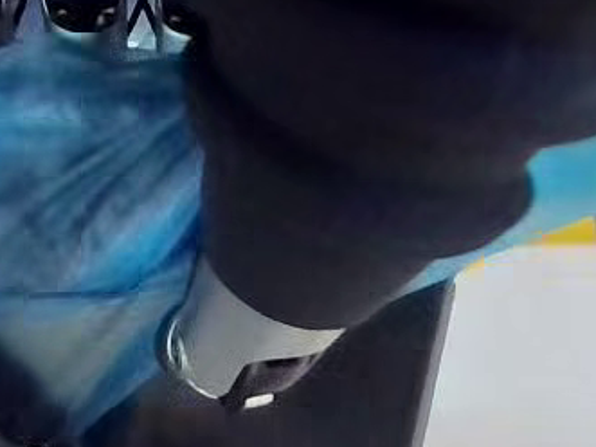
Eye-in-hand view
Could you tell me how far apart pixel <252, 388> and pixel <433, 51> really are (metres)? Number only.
0.092
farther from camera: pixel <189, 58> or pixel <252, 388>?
pixel <252, 388>
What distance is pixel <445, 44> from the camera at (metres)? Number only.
0.064
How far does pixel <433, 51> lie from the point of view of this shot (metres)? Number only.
0.065
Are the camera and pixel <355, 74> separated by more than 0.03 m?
Yes
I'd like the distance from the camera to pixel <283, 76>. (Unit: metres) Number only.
0.071
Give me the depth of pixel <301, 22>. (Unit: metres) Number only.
0.065
